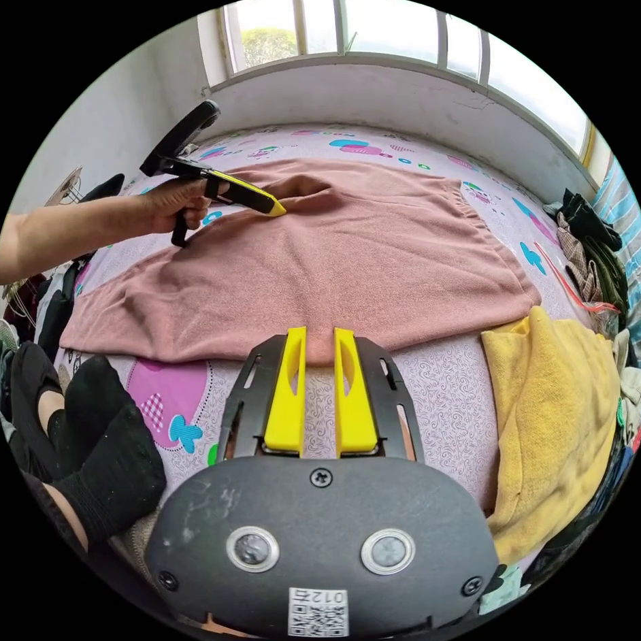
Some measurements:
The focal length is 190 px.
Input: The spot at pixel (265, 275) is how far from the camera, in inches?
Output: approx. 20.4 inches
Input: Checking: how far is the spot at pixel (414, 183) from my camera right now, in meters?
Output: approx. 0.681 meters
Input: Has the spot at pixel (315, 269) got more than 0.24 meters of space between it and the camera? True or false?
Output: true
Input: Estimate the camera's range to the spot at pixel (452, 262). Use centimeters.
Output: approx. 49.5 centimeters
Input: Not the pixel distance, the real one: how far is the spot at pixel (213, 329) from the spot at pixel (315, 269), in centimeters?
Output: approx. 31.4 centimeters
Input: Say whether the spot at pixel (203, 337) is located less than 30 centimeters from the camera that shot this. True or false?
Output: false
